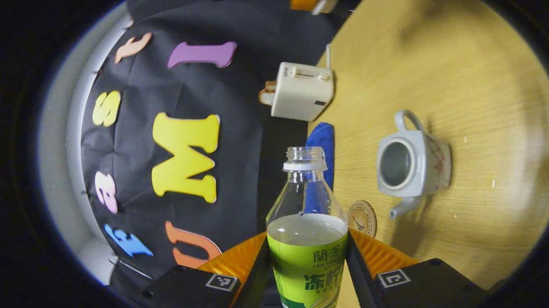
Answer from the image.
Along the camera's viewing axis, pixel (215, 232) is 60.3 cm out.
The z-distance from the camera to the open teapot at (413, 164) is 9.1 cm.
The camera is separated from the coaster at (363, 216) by 22.0 cm.
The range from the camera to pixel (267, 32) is 53.9 cm.
